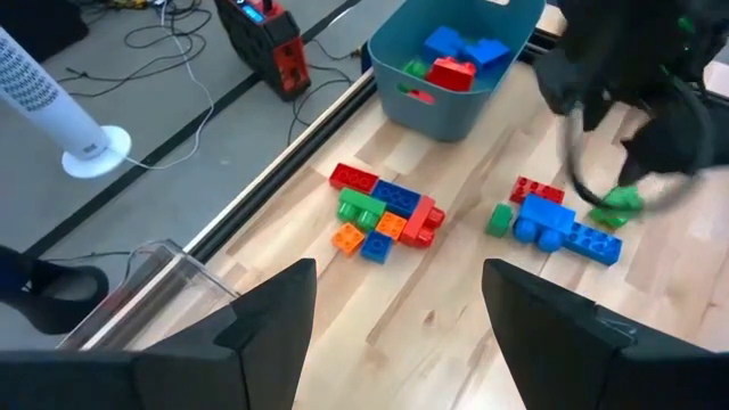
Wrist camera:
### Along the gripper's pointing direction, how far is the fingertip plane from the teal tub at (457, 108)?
Approx. 41.2 centimetres

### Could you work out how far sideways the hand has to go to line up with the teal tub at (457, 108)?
Right by 10.8 centimetres

